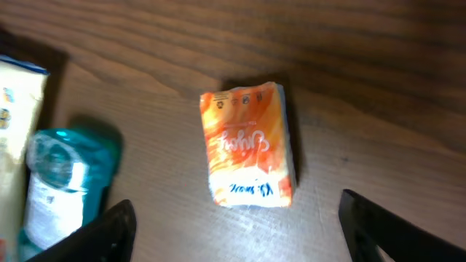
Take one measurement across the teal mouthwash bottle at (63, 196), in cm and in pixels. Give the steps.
True size: about 6.4 cm
Edges: (28, 193), (101, 200)
Apparent size = sqrt((101 - 28)^2 + (200 - 193)^2) = 73 px
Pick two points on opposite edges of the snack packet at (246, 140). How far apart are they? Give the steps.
True size: about 7.0 cm
Edges: (239, 87), (255, 205)
Apparent size = sqrt((255 - 239)^2 + (205 - 87)^2) = 119 px
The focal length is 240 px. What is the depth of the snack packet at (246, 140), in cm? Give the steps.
Distance = focal length * true size / apparent size = 240 * 7.0 / 119 = 14.1 cm
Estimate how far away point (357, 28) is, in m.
0.142
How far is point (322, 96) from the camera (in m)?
0.151
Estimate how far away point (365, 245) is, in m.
0.082
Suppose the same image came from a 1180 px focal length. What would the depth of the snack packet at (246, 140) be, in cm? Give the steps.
Distance = focal length * true size / apparent size = 1180 * 7.0 / 119 = 69.4 cm
